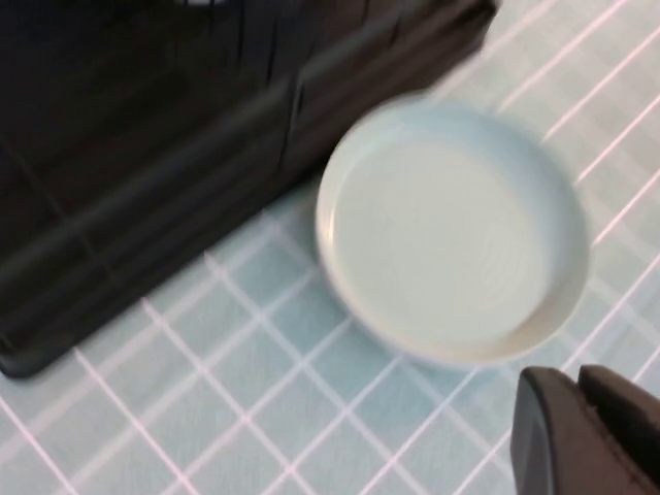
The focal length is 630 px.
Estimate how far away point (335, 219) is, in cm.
42.1
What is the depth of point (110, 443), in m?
0.36
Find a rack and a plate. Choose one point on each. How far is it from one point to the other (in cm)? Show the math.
Rack: at (135, 155), depth ≈ 42.3 cm
Plate: at (454, 232), depth ≈ 43.7 cm
Gap in the image plane ≈ 22.3 cm
Depth gap = 43.7 − 42.3 = 1.4 cm
Distance = √(gap in the image plane² + depth gap²) = √(22.3² + 1.4²) = 22.3 cm
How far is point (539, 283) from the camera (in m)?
0.43
